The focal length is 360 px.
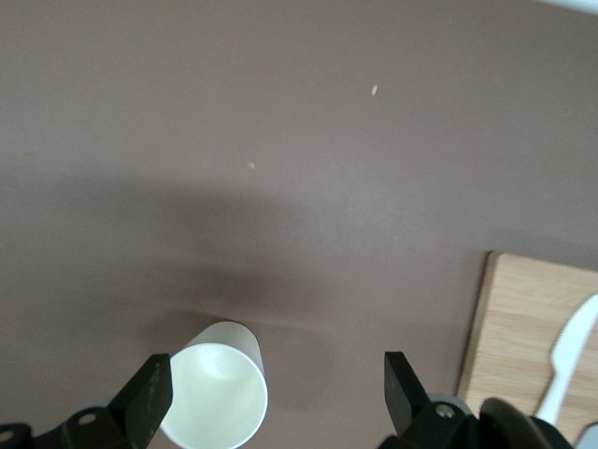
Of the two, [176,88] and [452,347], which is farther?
[452,347]

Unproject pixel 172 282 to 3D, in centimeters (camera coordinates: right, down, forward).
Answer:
(-11.2, 4.9, 31.3)

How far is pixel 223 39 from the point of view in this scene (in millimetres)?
308

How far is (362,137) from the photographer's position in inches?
12.53

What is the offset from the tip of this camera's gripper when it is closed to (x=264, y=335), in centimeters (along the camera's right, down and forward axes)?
(-2.1, 3.7, 15.6)

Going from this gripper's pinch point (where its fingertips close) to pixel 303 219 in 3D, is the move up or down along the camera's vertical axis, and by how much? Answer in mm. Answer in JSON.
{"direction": "up", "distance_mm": 66}

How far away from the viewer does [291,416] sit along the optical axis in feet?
1.065

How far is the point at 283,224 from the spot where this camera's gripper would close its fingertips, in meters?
0.165

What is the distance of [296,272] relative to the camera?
12.58 inches

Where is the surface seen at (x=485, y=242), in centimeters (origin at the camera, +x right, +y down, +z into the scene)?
(16.8, 1.5, 32.9)

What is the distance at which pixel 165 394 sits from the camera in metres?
0.143

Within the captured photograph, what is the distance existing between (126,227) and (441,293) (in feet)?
0.934

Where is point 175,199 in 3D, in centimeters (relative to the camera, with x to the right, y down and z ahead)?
(-10.8, -2.3, 31.1)

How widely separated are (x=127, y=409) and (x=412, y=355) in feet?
0.898

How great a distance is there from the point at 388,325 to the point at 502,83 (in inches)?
9.51

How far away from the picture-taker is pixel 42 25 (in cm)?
29.8

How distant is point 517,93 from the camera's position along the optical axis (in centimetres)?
32.6

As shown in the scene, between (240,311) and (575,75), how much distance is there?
0.371 m

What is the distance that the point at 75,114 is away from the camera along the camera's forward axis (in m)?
0.303

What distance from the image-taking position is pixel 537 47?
1.067 ft

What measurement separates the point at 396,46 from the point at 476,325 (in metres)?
0.260

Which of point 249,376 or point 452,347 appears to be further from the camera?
point 452,347

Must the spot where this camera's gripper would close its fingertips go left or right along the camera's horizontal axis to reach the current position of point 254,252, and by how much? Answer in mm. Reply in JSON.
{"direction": "left", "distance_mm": 30}

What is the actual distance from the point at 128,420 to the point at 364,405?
26.4 cm
